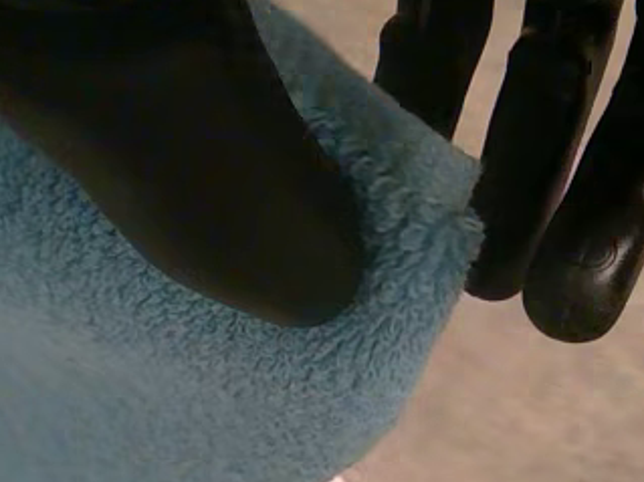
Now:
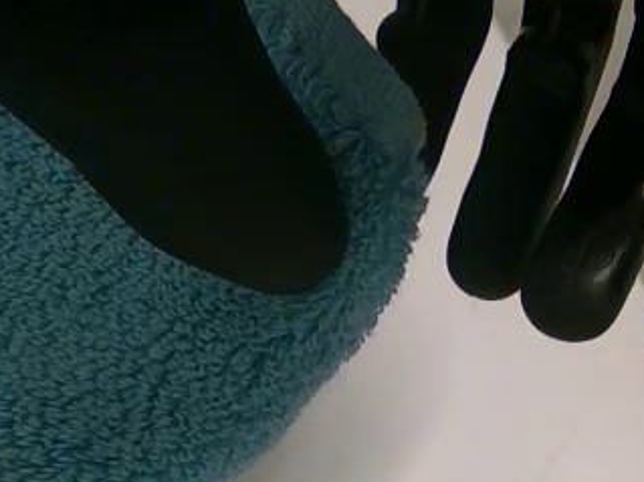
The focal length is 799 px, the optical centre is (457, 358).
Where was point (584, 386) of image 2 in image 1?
out of view
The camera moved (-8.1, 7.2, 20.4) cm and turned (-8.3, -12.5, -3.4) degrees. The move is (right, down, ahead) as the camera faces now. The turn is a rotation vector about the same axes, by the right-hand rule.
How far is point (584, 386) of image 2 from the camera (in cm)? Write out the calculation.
Match in image 1: out of view, so can't triangulate
Estimated depth ≈ 45.1 cm
